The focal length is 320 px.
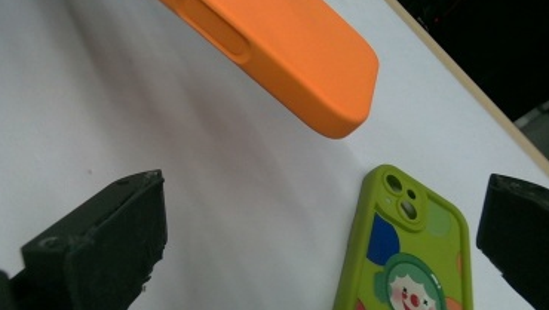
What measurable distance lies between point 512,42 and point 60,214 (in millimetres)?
1563

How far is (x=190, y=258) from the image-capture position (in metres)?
0.14

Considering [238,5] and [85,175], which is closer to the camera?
[238,5]

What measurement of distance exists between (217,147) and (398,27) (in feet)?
0.96

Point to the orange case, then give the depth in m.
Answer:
(272,39), 0.104 m

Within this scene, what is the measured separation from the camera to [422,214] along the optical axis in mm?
191

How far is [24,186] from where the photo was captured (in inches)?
5.19

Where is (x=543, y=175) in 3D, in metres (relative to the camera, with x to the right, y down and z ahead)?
(0.266, 0.021, 0.304)

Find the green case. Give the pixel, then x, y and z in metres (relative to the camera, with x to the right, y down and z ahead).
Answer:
(408, 275), at (0.070, 0.063, 0.164)

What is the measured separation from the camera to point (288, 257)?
0.16 m

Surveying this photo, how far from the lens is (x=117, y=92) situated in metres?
0.17

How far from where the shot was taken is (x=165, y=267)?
0.13 meters

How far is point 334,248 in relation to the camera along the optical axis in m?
0.17

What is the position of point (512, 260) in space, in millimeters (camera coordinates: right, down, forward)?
(58, 25, 74)

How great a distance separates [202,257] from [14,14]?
162 mm

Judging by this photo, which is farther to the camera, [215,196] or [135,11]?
[135,11]

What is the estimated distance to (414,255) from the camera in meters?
0.17

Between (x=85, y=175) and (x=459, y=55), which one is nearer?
(x=85, y=175)

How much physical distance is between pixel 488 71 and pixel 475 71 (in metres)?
0.05
